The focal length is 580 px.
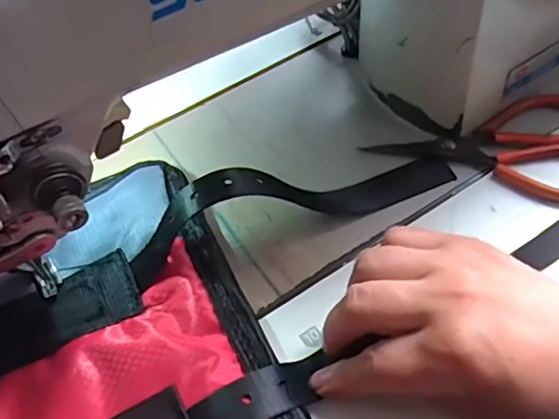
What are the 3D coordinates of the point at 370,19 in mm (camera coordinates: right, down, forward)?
(63, -132, 398)

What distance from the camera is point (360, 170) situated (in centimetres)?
38.8

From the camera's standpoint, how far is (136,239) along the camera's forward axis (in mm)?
359

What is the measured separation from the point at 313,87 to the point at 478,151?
0.427ft

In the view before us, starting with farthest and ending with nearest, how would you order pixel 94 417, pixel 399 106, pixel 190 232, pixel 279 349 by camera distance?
pixel 399 106 > pixel 190 232 > pixel 279 349 > pixel 94 417

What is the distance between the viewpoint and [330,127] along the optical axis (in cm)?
41.2

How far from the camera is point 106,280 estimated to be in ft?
1.129

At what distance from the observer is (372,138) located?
40.3 centimetres

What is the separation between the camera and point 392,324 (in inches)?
10.16

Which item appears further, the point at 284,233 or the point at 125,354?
the point at 284,233

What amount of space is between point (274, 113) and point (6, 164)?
234 millimetres

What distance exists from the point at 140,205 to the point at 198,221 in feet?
0.123

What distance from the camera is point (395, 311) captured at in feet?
0.841

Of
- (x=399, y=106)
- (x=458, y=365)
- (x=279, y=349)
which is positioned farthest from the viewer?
(x=399, y=106)

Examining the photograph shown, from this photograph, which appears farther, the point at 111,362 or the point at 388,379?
the point at 111,362

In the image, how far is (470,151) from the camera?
1.263ft

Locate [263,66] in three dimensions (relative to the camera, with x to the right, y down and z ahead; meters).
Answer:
(-0.013, -0.115, 0.463)

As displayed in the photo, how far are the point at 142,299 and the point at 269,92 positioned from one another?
0.617 ft

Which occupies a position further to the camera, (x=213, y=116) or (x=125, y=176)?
(x=213, y=116)

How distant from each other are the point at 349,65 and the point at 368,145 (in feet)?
0.274

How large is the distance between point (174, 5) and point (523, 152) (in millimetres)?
255

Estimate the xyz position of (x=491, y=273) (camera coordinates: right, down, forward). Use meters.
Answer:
(0.095, 0.029, 0.260)

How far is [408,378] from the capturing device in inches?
9.93
